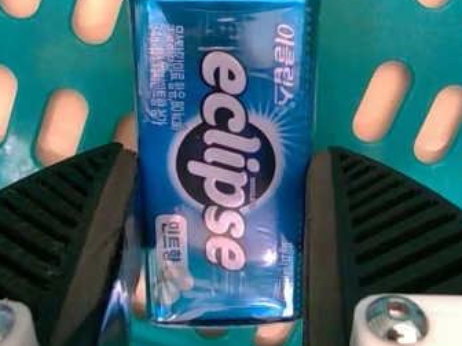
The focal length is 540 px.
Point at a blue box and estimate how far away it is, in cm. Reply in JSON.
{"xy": [226, 61], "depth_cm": 11.2}
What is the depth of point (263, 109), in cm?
11.4
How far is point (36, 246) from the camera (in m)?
0.089
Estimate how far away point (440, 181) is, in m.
0.147
